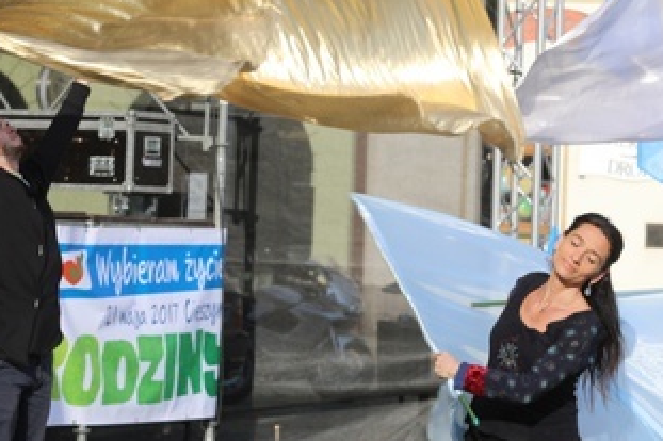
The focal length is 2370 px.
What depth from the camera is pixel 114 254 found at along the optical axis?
1399cm

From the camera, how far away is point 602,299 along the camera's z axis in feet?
26.4

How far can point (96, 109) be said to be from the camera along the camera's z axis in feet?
50.7

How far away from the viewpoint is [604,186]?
3535 cm

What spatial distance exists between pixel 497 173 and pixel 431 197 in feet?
2.24

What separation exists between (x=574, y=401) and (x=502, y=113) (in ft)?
4.73

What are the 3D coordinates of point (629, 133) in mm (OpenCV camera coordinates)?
(1101, -323, 8735)

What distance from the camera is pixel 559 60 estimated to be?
29.3 ft

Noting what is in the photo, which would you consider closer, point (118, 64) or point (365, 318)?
point (118, 64)

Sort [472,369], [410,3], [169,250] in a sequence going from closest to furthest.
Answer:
[472,369] → [410,3] → [169,250]

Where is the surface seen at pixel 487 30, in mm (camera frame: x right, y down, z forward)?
(623, -759, 9474)

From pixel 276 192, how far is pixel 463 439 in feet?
24.4

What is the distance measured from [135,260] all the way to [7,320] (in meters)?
4.43

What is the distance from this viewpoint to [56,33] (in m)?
8.90

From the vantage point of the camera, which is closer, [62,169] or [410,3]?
[410,3]

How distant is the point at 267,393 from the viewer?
1541 centimetres

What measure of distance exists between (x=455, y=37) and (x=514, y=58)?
610cm

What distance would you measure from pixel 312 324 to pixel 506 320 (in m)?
7.63

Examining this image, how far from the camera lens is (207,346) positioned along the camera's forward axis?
1487 centimetres

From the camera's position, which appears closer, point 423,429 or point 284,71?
point 284,71

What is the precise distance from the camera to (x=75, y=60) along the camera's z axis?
8.62m

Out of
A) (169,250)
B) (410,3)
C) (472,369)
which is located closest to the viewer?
(472,369)

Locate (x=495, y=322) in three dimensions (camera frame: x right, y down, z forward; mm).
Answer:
(590, 368, 8518)
